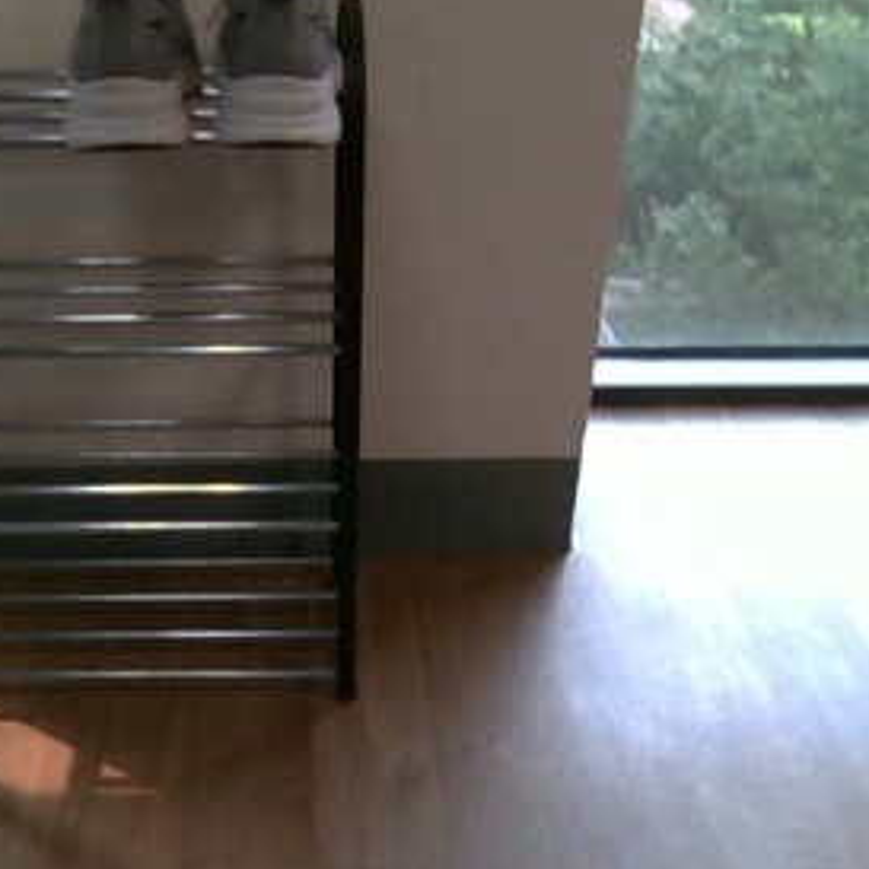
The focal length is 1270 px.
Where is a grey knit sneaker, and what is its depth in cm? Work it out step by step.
Pixel: (132, 46)
Edges: (71, 44), (195, 44)
Size in pixels = 195 - 71 = 124 px
True size ≈ 8.5 cm
Depth = focal length × true size / size in pixels = 1270 × 8.5 / 124 = 87.1 cm
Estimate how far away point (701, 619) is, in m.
1.208
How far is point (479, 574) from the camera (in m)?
1.269
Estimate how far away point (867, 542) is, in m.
1.320
